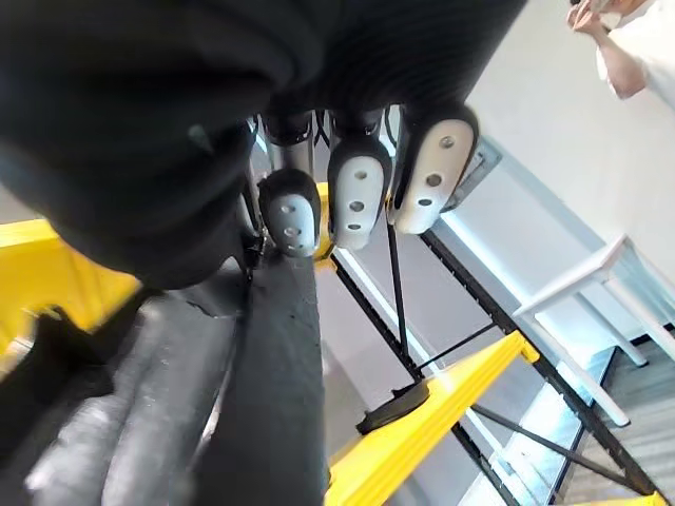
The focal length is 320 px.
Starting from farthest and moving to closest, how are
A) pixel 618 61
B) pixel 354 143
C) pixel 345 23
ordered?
pixel 618 61, pixel 354 143, pixel 345 23

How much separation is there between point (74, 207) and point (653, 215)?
232.4 centimetres

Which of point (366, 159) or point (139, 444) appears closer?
point (366, 159)

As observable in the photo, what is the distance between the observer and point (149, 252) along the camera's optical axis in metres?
0.076

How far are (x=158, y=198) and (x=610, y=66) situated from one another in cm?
171.8

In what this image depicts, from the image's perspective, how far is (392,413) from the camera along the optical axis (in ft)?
2.669

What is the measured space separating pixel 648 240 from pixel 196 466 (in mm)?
2325

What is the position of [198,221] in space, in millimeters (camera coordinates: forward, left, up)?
(75, 30, 10)

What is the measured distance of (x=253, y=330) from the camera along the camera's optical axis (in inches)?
4.51

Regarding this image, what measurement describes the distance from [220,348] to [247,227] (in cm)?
10.0

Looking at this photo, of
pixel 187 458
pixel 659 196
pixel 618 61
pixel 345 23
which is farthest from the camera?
pixel 659 196

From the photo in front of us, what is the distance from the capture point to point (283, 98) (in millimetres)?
67

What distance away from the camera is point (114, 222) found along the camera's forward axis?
0.214 feet

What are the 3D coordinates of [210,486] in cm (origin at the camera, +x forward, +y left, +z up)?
(8.3, 3.1, -5.8)

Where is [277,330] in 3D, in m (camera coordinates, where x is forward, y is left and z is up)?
(0.120, 0.019, -0.025)

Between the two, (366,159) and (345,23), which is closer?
(345,23)

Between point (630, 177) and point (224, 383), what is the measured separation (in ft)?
7.488

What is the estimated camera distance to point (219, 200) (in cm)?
7.5

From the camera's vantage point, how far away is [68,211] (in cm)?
6.1

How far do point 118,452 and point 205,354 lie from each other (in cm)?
7.3

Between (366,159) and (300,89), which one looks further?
(366,159)

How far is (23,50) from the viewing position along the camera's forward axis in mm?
40

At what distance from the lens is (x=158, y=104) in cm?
5.0
